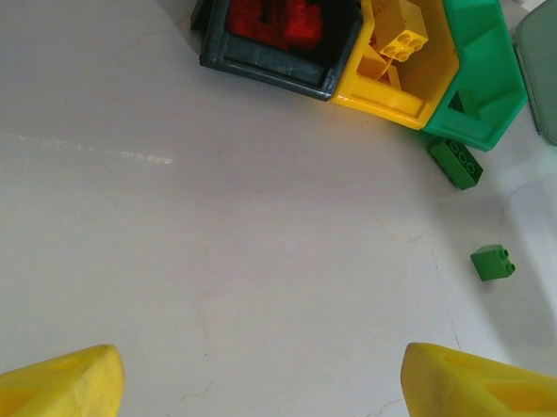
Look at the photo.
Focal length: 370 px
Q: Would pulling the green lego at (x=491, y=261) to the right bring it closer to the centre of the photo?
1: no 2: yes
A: 1
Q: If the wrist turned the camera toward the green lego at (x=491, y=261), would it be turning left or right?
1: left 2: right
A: 2
